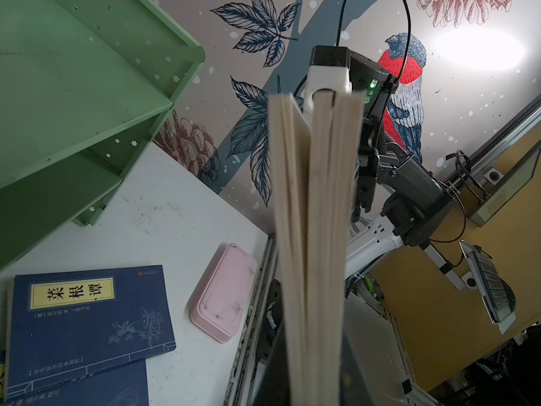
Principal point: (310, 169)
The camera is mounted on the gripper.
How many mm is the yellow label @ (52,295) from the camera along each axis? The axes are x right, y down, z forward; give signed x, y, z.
(-335, 157, 356)

